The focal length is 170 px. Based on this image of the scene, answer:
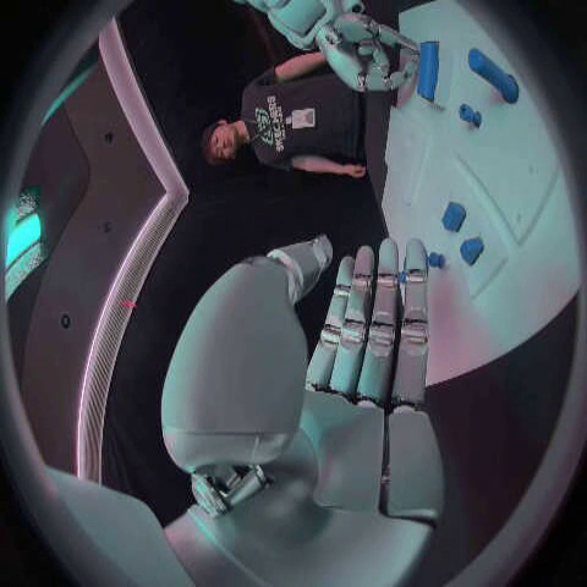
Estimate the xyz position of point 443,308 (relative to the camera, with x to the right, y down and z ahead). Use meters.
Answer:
(0.185, 0.015, 0.157)

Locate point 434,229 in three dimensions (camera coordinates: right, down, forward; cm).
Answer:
(18.8, -6.9, 16.9)

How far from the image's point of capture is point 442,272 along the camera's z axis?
15.9 cm

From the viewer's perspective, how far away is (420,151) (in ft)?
0.574

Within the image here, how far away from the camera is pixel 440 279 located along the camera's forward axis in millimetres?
163

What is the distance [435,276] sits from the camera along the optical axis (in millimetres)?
175

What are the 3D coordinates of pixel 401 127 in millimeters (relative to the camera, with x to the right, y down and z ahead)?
(203, -252, 214)

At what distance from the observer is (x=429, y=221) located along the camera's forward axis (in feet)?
0.588

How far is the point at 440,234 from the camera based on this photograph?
15.6cm

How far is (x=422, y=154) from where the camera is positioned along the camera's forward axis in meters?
0.171

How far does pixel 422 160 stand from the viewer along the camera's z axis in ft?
0.570

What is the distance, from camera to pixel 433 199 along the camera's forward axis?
163 mm
